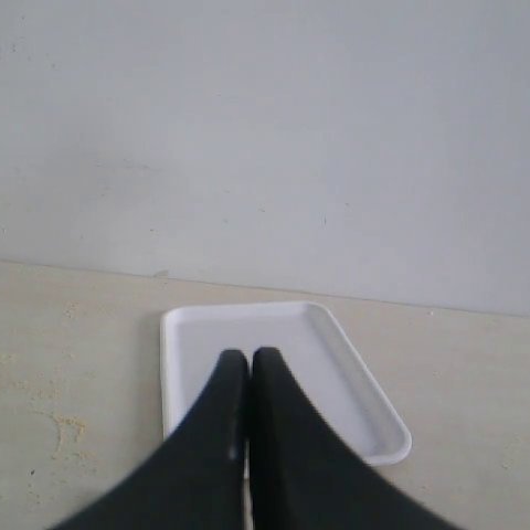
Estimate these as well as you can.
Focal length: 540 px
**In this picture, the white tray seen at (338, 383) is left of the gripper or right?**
right

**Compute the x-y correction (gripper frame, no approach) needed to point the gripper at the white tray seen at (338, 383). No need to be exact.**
3in to the right, then 9in down

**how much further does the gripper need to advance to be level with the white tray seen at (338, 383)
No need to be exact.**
14in

